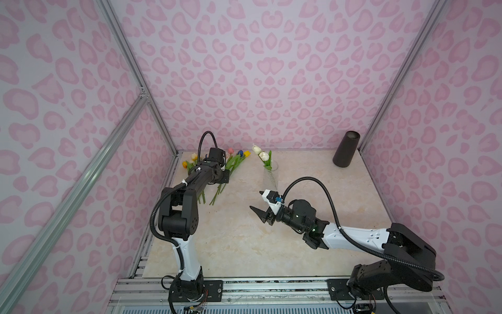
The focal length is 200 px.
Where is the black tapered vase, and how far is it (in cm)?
(345, 152), 107.9 cm
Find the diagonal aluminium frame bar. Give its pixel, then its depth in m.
(117, 132), 0.746 m
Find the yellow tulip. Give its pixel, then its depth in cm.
(245, 154), 117.7 cm
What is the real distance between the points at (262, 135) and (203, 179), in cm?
61.2
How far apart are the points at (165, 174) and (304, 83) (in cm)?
92.3
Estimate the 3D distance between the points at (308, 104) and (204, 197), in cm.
73.1
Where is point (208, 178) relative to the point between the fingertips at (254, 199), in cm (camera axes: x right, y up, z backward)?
-16.2, 8.3, 5.9
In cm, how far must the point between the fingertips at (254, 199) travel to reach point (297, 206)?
19.5
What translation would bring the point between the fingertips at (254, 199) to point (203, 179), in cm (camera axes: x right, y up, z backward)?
-16.8, 8.0, 9.7
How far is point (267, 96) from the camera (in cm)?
99.2
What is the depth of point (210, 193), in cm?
103.2
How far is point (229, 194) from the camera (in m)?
1.029
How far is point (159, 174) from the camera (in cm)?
110.2
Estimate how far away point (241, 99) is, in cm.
99.8
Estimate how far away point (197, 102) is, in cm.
100.7
